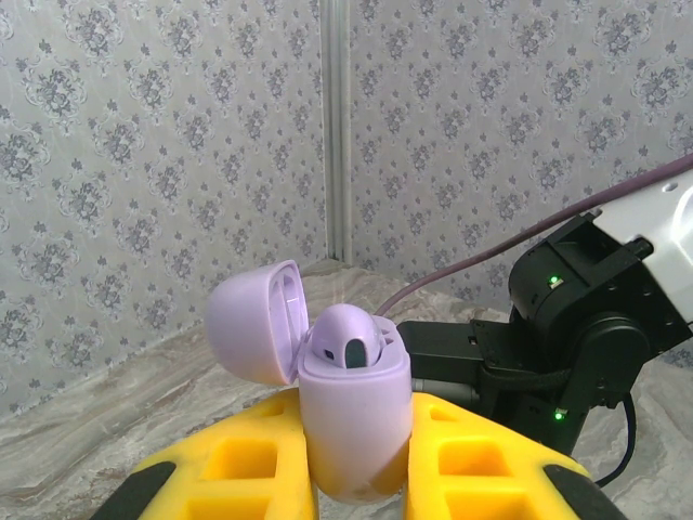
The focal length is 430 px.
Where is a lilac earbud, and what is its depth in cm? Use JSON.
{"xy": [348, 338], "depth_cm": 7.1}
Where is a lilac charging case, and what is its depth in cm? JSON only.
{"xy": [354, 408], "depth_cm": 6.7}
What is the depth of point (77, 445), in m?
0.467
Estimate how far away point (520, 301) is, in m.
0.253
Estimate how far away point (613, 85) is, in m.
0.586
